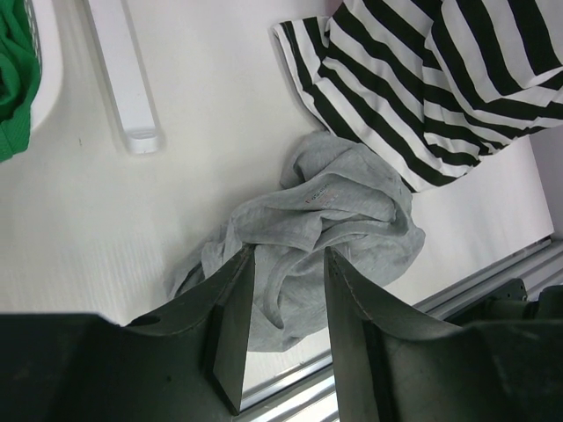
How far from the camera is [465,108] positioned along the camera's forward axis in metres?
0.390

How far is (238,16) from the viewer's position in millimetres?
401

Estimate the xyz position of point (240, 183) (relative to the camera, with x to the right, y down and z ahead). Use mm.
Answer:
(-50, -31, 376)

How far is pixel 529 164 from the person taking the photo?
0.650 meters

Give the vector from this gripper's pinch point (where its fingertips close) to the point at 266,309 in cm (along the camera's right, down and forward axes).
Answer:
(-1.9, 7.5, 18.4)

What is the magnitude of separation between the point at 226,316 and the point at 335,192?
290mm

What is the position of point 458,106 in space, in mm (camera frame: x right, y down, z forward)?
(220, -134, 435)

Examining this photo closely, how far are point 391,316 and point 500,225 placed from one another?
0.614 metres

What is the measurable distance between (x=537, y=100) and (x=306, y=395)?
400 mm

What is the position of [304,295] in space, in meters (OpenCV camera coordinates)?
(0.018, 0.083, 0.339)

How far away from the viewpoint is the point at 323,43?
17.28 inches

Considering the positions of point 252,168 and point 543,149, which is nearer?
point 252,168

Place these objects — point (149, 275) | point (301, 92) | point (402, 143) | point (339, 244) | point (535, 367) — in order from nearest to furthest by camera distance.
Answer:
point (535, 367) < point (149, 275) < point (339, 244) < point (301, 92) < point (402, 143)

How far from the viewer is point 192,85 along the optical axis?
36.4 centimetres

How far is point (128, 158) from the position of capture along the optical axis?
32.6cm

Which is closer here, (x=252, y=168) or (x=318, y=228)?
(x=318, y=228)

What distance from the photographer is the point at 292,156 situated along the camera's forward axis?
396 mm

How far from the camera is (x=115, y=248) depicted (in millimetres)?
312

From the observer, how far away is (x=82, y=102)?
0.314 metres

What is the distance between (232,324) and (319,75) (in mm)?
402

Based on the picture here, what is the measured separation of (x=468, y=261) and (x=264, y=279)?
36.6 cm

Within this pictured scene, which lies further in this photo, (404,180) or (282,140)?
(404,180)

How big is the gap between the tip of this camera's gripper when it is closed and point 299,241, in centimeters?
17.8

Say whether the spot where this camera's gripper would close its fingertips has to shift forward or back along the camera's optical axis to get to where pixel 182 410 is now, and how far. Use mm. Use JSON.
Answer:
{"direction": "back", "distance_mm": 88}

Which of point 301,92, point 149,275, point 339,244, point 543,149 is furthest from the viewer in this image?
point 543,149

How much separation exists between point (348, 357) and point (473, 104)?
382 millimetres

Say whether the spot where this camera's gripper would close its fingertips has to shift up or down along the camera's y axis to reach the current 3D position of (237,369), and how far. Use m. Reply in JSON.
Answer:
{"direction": "down", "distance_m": 0.028}
